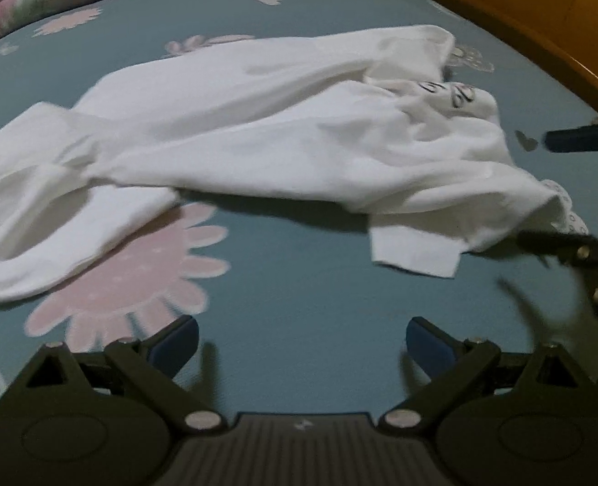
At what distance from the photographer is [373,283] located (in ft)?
0.610

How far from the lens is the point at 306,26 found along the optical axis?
414mm

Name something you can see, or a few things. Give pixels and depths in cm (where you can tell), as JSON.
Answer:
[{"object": "orange wooden headboard", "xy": [557, 9]}, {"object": "white garment", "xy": [251, 146], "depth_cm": 21.7}, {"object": "teal flowered bedsheet", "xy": [306, 288], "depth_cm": 18.0}]

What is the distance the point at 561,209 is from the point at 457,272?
0.324 ft

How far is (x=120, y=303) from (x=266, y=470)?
0.142m

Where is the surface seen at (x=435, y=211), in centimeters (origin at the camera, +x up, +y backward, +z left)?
(2.1, -21.5, -9.1)

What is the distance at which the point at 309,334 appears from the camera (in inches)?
6.50

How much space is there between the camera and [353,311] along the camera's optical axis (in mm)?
175

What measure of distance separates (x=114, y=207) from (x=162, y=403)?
0.529 feet

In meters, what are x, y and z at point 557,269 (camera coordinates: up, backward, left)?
(-0.022, -0.212, -0.204)

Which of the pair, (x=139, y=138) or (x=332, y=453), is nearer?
(x=332, y=453)

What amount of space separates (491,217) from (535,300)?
0.068m

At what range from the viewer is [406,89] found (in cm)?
24.4

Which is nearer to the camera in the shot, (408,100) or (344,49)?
(408,100)

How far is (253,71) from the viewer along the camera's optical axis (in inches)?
10.85

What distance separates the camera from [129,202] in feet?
0.629

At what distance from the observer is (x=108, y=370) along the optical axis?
0.081 meters

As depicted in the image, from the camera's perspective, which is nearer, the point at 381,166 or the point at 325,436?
the point at 325,436
